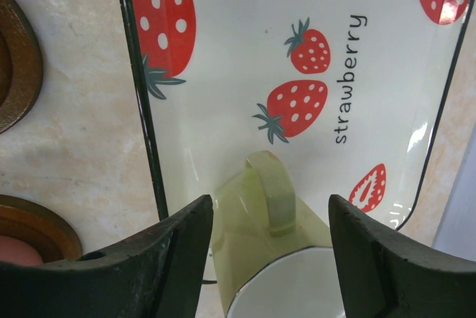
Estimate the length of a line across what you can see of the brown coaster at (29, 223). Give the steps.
True size ≈ 2.6 cm
Edge pixels: (28, 243), (48, 209)
Size in pixels = √((48 - 28)² + (243 - 209)²) = 39 px
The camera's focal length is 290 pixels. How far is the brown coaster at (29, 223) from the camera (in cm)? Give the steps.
Distance from the camera = focal length · true size / size in pixels = 290 · 2.6 / 39 = 19.3 cm
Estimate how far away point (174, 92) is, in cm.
19.6
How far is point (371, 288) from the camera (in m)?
0.085
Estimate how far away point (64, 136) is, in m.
0.187
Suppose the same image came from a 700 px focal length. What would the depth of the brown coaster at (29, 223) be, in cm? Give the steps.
Distance from the camera = focal length · true size / size in pixels = 700 · 2.6 / 39 = 46.7 cm
